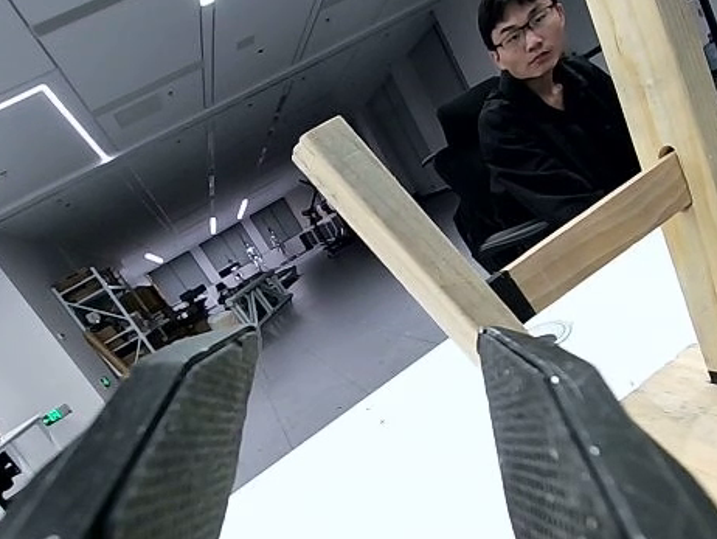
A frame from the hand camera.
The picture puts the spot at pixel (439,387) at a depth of 457 millimeters.
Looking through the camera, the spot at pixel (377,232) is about 190 millimeters away.
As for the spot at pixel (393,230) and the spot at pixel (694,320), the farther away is the spot at pixel (694,320).
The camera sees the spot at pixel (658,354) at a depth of 325 millimeters.
